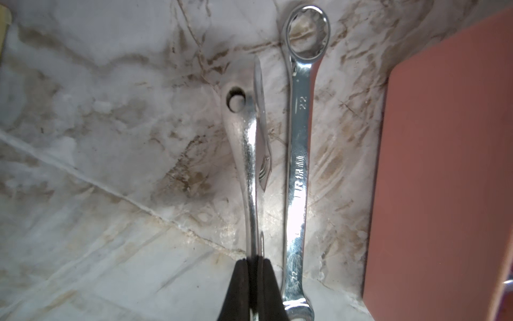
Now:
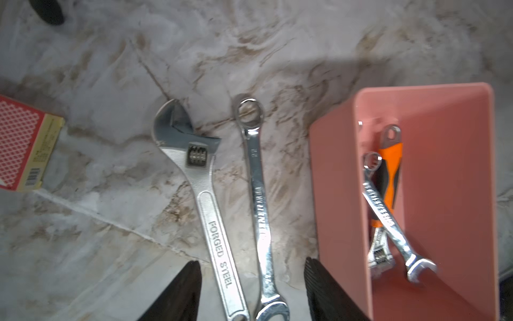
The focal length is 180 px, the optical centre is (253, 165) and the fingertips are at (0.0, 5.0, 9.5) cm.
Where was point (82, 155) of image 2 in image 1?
[45, 77]
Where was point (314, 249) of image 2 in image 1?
[362, 246]
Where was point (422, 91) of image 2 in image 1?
out of view
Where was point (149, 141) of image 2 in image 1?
[146, 67]
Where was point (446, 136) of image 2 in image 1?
out of view
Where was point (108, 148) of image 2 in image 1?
[84, 70]
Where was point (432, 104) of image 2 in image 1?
out of view
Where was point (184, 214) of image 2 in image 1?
[195, 182]
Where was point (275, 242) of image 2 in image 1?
[313, 232]
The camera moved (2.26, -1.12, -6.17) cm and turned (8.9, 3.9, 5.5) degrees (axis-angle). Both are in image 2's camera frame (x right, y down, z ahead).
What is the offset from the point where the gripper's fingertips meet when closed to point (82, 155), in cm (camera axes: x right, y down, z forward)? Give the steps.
Same point in image 1: (45, 77)
Lens distortion: small
Corrected for the turn = (45, 77) rotated by (-8.9, -3.9, -5.5) degrees = (20, 124)
Parallax in x = 20 − 82 = -62 px
Pixels from centre = 20 − 253 = -233 px
Depth = (focal length × move right − pixels from centre × move ahead) / parallax = (180 × 2.26 − (-233) × (-6.17)) / (-62) = (406.8 − 1437.61) / (-62) = -1030.81 / (-62) = 16.6 cm
Right of the camera = (x − centre x) × depth / focal length = (82 − 253) × 16.6 / 180 = -15.8 cm
Down from the camera = (y − centre y) × depth / focal length = (155 − 165) × 16.6 / 180 = -0.9 cm
Offset = (right, down, depth) − fingertips = (-15.8, -0.9, 16.6) − (0.0, 5.0, 9.5) = (-15.8, -5.9, 7.1) cm
Between the fingers? no
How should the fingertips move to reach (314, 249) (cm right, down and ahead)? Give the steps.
Same point in image 1: (362, 246)
Lens distortion: small
Corrected for the turn = (362, 246) rotated by (-8.9, -3.9, -5.5) degrees = (363, 267)
Parallax in x = 363 − 314 = 49 px
Pixels from centre = 363 − 253 = 110 px
Depth = (focal length × move right − pixels from centre × move ahead) / parallax = (180 × 2.26 − 110 × (-6.17)) / 49 = (406.8 − (-678.7)) / 49 = 1085.5 / 49 = 22.2 cm
Right of the camera ≈ 7.5 cm
Down from the camera ≈ 9.7 cm
Offset = (right, down, depth) − fingertips = (7.5, 9.7, 22.2) − (0.0, 5.0, 9.5) = (7.5, 4.7, 12.7) cm
Between the fingers? no
